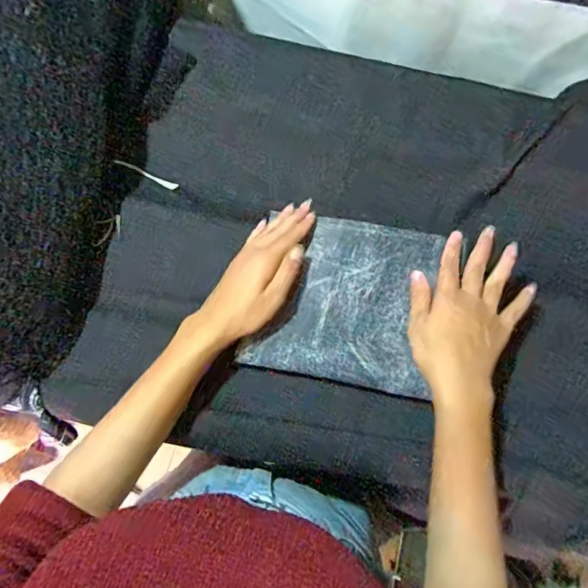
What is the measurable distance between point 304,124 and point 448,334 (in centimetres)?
30.1

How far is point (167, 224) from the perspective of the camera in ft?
1.728

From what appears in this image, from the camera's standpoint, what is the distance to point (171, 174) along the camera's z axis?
536 millimetres

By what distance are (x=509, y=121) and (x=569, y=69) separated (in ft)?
0.960

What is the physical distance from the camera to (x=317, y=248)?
475 mm

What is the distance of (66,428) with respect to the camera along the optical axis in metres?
0.487

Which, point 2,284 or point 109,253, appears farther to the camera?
point 109,253

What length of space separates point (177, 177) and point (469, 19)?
0.481m

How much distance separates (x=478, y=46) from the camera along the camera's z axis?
710mm

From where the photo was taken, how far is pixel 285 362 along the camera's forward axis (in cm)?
45.0

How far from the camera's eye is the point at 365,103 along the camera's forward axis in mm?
556

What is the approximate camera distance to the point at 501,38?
0.694 m

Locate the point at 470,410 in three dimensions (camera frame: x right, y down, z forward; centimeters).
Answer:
(14.5, 9.6, 39.2)

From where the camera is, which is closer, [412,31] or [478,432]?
[478,432]

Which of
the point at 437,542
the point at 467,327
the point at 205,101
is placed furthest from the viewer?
the point at 205,101

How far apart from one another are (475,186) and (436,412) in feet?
0.901

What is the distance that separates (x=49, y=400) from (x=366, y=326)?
317 mm

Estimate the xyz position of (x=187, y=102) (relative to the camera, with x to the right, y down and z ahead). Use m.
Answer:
(-0.122, -0.220, 0.548)

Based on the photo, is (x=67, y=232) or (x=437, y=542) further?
(x=67, y=232)

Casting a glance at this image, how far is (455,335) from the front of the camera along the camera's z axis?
0.416 meters

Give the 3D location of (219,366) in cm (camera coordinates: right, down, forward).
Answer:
(-7.2, 7.0, 46.1)

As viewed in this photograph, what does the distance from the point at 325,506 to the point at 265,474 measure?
78 millimetres

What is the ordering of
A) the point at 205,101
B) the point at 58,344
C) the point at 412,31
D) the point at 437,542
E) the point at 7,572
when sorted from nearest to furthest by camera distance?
1. the point at 7,572
2. the point at 437,542
3. the point at 58,344
4. the point at 205,101
5. the point at 412,31
